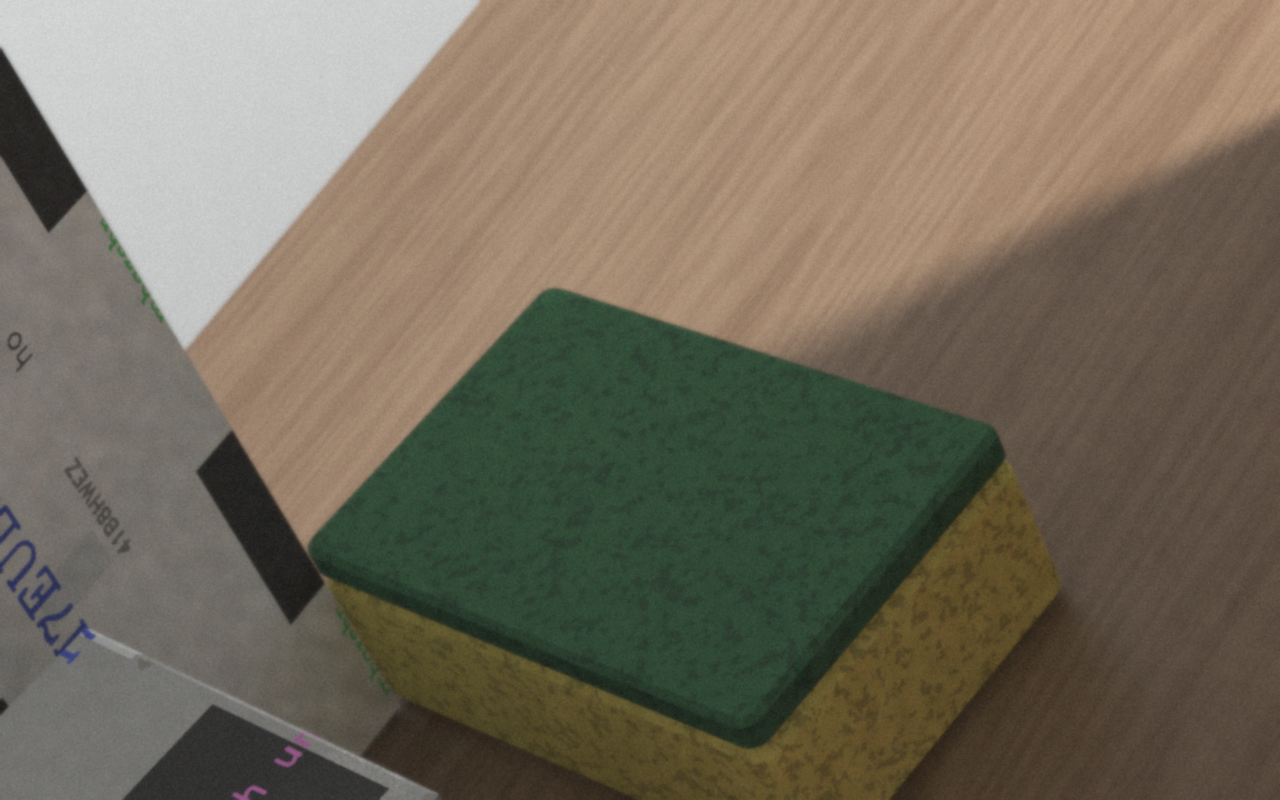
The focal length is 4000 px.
Query: Depth to the surface at [68, 706], please.
Result: 496 mm.
Query: Does the surface at [720, 507] sit beyond the 1000 mm mark from the camera? True or false?
Result: False.
Query: What's the 3D distance the surface at [271, 527] to the sponge at pixel [688, 561]?
Result: 61 mm.
Query: what depth is the sponge at pixel [688, 561] at
Result: 530 mm.
Query: Distance of the surface at [720, 507] relative to the surface at [556, 133]?
Result: 146 mm.
Query: Need the camera-distance difference: the surface at [555, 197] minus the surface at [902, 533].
Result: 135 mm.
